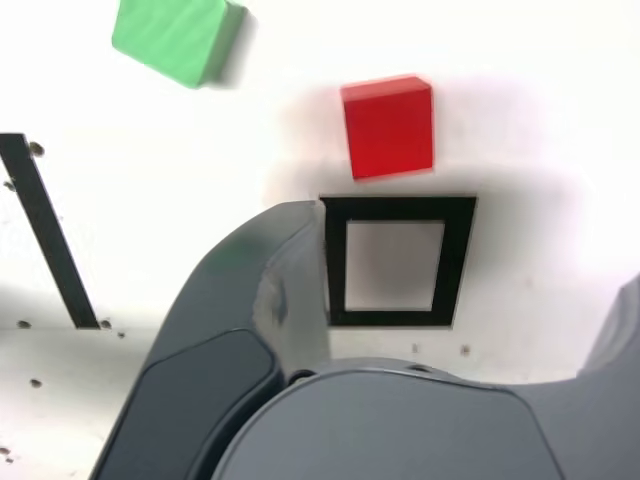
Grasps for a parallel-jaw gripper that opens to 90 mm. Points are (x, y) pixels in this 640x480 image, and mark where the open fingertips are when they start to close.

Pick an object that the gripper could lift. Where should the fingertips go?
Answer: [[324, 132], [442, 114]]

